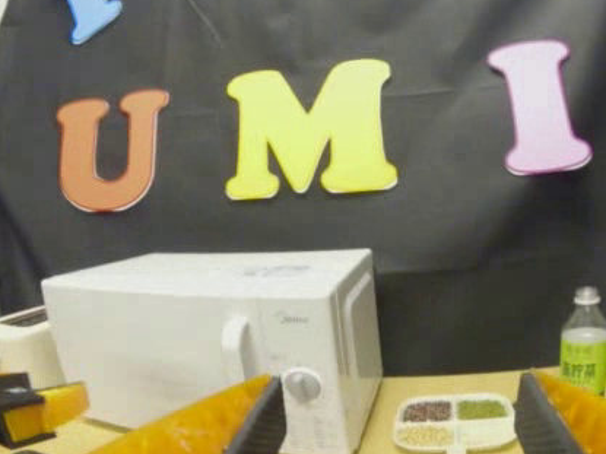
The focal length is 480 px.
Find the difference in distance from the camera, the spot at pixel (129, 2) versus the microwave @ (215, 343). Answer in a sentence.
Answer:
The camera's distance to the spot at pixel (129, 2) is greater than its distance to the microwave @ (215, 343) by 47.6 centimetres.
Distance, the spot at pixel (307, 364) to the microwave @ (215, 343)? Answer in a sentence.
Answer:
Going straight from the spot at pixel (307, 364) to the microwave @ (215, 343) covers 10.7 centimetres.
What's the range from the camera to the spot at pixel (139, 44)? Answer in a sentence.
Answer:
The spot at pixel (139, 44) is at a depth of 98.9 centimetres.
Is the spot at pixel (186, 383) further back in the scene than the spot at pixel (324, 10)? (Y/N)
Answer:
N.
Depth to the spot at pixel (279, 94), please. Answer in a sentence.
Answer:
From the viewpoint of this photo, the spot at pixel (279, 94) is 93.1 centimetres away.
